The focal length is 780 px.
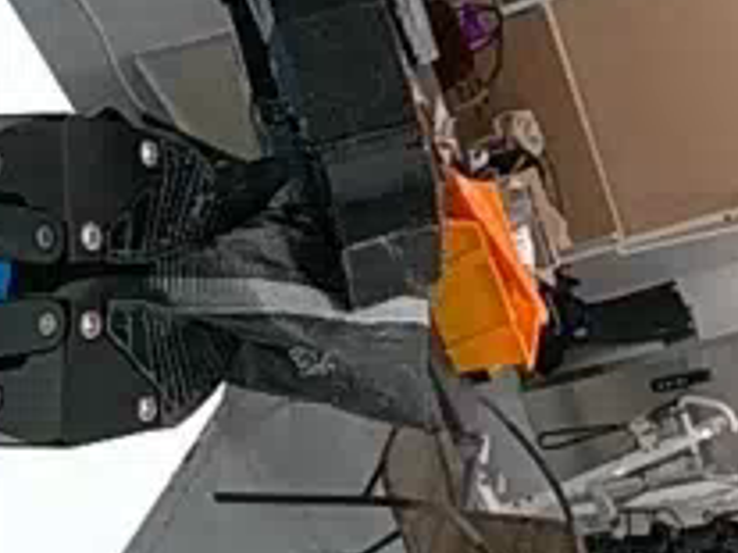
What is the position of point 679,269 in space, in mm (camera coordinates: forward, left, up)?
(5207, -2186, 52)

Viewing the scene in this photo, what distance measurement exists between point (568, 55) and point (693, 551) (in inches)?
86.96

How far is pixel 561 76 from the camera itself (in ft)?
11.60

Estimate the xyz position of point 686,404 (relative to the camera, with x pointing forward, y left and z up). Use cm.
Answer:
(345.5, -148.6, -60.3)

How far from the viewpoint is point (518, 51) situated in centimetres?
352.9

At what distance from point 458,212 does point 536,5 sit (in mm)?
2371

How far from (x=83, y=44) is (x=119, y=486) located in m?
1.69

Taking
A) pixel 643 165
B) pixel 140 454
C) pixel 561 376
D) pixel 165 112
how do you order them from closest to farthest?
pixel 140 454 → pixel 165 112 → pixel 643 165 → pixel 561 376

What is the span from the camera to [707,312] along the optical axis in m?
4.97

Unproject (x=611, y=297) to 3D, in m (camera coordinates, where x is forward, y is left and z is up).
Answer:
(5.376, -1.743, -0.152)

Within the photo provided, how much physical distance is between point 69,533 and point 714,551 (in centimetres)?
261.3

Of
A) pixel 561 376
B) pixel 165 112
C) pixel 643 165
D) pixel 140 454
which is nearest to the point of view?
pixel 140 454

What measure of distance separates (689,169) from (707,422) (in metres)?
1.22

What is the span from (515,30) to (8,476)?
3322 mm

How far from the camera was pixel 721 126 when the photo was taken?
3.48 metres

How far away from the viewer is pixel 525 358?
57.32 inches

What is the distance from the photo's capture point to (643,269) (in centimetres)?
527.5

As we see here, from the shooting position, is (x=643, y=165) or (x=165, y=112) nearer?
(x=165, y=112)

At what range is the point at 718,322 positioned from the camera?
485.8cm

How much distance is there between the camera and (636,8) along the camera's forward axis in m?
3.36

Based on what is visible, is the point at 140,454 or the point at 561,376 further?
the point at 561,376

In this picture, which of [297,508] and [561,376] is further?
[561,376]

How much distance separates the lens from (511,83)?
3.59 m
